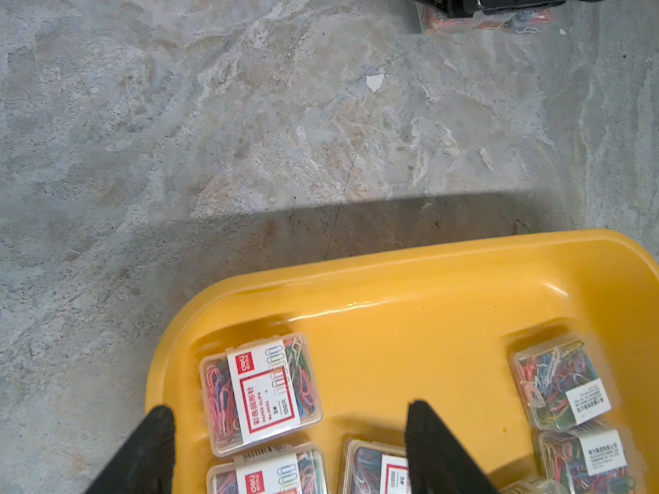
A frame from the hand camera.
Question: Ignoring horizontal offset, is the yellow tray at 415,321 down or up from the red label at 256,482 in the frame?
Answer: Up.

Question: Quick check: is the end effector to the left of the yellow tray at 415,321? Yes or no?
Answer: Yes.

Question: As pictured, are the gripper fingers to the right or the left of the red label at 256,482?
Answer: Right.

